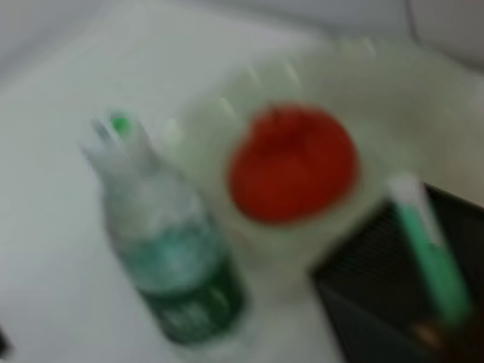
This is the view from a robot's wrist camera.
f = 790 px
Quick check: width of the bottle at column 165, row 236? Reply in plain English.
5.6 centimetres, roughly.
